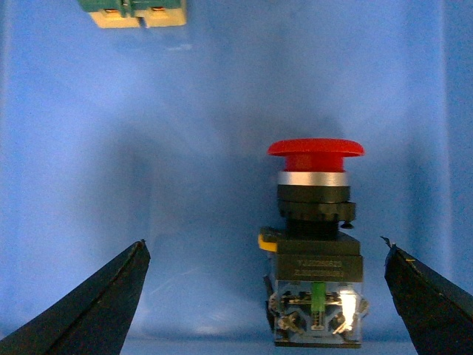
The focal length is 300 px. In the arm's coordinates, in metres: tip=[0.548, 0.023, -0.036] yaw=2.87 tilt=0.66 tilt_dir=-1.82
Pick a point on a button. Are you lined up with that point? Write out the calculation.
Button: pixel (315, 245)
Spot straight below the gripper: (260, 242)
Offset right in the picture ≈ 0.019 m
Offset up in the picture ≈ 0.000 m
Picture right, in the arm's axes = (cos(yaw), sin(yaw)) = (cos(2.87), sin(2.87)) = (-0.963, 0.268)
Picture up, in the arm's axes = (-sin(yaw), cos(yaw)) = (-0.268, -0.963)
Move = offset right · picture right + offset up · picture up = 0.019 · (-0.963, 0.268) + 0.000 · (-0.268, -0.963) = (-0.018, 0.005) m
Goal = tip + move = (0.548, 0.023) + (-0.018, 0.005) = (0.530, 0.028) m
Distance to move = √((-0.018)² + 0.005²) = 0.019 m
Lined up (within 0.02 m)? 0.019 < 0.02, so yes
